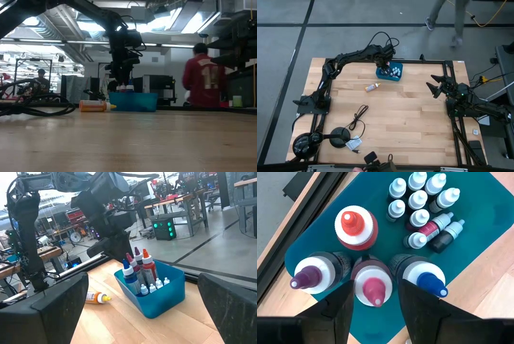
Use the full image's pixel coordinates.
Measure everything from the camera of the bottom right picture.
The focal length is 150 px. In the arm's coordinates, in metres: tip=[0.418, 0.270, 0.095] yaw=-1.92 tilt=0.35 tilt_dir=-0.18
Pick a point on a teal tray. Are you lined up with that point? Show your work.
Teal tray: pixel (491, 224)
Going straight down, the gripper lands at: (378, 286)
Gap right in the image ≈ 0.108 m
Gap up in the image ≈ 0.052 m
Image right, in the arm's axes = (cos(yaw), sin(yaw)) = (cos(-1.92), sin(-1.92)) = (-0.342, -0.940)
Image up, in the arm's axes = (-sin(yaw), cos(yaw)) = (0.940, -0.342)
Move = gap right × image right + gap up × image up = 0.108 × (-0.342, -0.940) + 0.052 × (0.940, -0.342) = (0.012, -0.119) m
New position = tip + move = (0.418, 0.270) + (0.012, -0.119) = (0.430, 0.151) m
Distance to move = √(0.012² + (-0.119)²) = 0.120 m
Lined up (within 0.02 m)? 0.120 ≥ 0.02, so no
